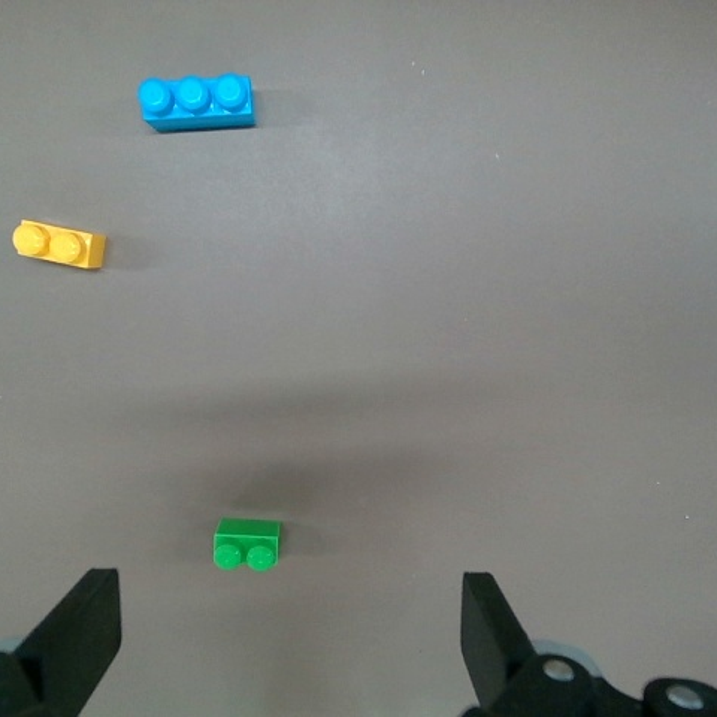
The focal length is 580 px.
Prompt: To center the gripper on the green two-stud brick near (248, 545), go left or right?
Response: Left.

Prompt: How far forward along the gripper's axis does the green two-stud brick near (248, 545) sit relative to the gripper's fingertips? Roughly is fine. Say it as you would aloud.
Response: Three hundred eighty-six millimetres.

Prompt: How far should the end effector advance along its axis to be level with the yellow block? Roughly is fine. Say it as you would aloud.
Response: Three hundred fifty-four millimetres.

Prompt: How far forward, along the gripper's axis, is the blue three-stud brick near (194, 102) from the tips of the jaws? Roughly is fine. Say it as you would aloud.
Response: Three hundred thirty-nine millimetres.

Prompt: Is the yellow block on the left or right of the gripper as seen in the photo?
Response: Left.

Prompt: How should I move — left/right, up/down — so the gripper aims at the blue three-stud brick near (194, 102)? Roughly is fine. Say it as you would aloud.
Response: One hundred three millimetres to the left / two hundred fifty-two millimetres up.

